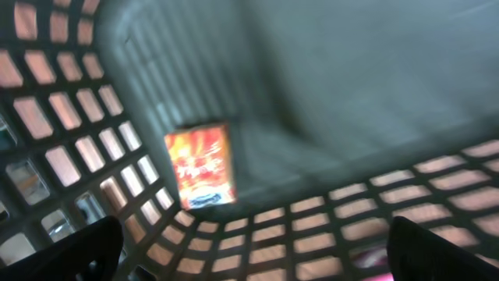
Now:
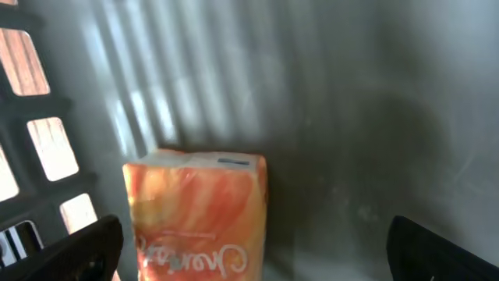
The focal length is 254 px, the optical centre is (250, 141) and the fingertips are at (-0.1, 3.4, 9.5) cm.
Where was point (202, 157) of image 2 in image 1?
[197, 126]
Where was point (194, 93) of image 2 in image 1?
[188, 100]
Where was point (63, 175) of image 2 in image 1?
[135, 148]
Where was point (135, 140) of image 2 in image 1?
[163, 128]
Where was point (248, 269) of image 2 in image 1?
[225, 168]
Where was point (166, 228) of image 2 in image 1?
[189, 157]
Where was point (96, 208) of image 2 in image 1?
[152, 162]
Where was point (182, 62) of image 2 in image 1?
[180, 87]
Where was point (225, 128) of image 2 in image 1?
[205, 114]
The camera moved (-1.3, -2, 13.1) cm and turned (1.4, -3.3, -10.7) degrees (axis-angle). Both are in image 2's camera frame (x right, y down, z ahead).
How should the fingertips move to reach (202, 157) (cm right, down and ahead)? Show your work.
In image 1: (197, 126)
Lens distortion: small, but there's too little parallax to triangulate reliably
Depth by eye ~ 10.1 cm
Right of the camera = (x - centre x) * depth / focal length = (202 - 250) * 10.1 / 254 = -1.9 cm
Down from the camera = (y - centre y) * depth / focal length = (157 - 141) * 10.1 / 254 = 0.6 cm
From the fingertips = (right, down, depth) - fingertips = (-1.9, 0.6, 10.1) - (-0.1, 3.4, 9.5) = (-1.8, -2.8, 0.6) cm
If I closed now, would that point be between the fingertips? no
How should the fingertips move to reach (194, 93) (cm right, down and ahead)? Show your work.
In image 1: (188, 100)
Lens distortion: small
Corrected for the turn = (188, 100) rotated by (-1.4, 3.3, 10.7) degrees = (211, 97)
Parallax in x = 211 - 194 = 17 px
Pixels from centre = 211 - 250 = -39 px
Depth = (focal length * move right - pixels from centre * move ahead) / parallax = (254 * (-1.3) - (-39) * 13.1) / 17 = (-330.2 - (-510.9)) / 17 = 180.7 / 17 = 10.6 cm
Right of the camera = (x - centre x) * depth / focal length = (194 - 250) * 10.6 / 254 = -2.3 cm
Down from the camera = (y - centre y) * depth / focal length = (93 - 141) * 10.6 / 254 = -2.0 cm
From the fingertips = (right, down, depth) - fingertips = (-2.3, -2.0, 10.6) - (-0.1, 3.4, 9.5) = (-2.2, -5.4, 1.1) cm
If I closed now, would that point be between the fingertips? no
